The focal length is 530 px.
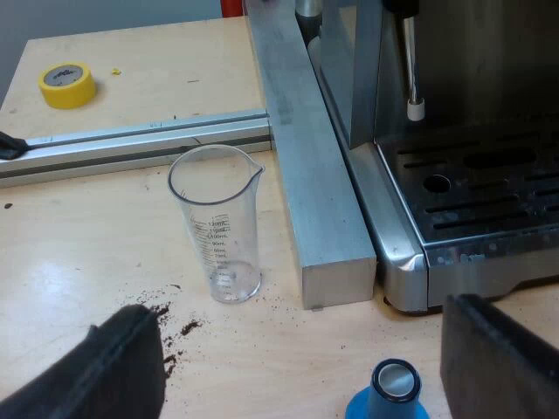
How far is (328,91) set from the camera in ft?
1.570

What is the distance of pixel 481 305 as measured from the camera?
0.108 m

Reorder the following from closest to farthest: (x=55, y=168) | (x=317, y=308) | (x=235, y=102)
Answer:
(x=317, y=308), (x=55, y=168), (x=235, y=102)

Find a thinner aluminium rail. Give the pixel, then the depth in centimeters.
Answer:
(131, 144), 49.7 centimeters

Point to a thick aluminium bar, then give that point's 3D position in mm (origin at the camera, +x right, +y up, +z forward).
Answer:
(306, 166), at (16, 45, 419)

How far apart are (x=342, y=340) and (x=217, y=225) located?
0.123m

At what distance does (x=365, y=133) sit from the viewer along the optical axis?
42.1cm

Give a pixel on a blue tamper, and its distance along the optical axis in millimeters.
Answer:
(388, 397), 251 millimeters

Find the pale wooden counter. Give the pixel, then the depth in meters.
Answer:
[70,254], 0.439 meters

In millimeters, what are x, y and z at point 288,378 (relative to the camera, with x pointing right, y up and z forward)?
(1, -104, 354)

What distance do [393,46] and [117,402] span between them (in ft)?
1.082

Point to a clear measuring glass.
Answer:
(218, 231)

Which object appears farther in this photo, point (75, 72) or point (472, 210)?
point (75, 72)

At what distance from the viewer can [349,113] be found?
0.412 meters

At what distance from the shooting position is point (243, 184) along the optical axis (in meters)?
0.356

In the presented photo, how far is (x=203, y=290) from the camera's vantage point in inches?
16.04

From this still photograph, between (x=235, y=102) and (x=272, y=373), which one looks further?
(x=235, y=102)

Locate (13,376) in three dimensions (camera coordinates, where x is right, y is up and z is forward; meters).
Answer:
(-0.187, -0.106, 0.366)

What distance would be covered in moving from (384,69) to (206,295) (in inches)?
8.37

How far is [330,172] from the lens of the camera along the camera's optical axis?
412mm

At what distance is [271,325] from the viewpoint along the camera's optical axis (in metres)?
0.382

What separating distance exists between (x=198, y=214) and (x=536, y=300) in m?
0.248
